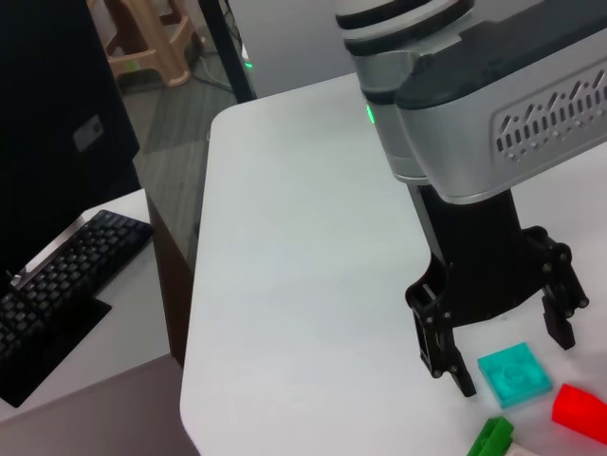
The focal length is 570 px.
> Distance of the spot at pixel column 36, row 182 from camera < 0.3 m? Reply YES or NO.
NO.
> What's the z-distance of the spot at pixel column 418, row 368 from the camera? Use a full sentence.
The spot at pixel column 418, row 368 has a depth from the camera of 0.373 m.
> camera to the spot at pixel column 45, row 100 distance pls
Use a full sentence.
From the viewpoint of this photo, the spot at pixel column 45, row 100 is 0.666 m away.
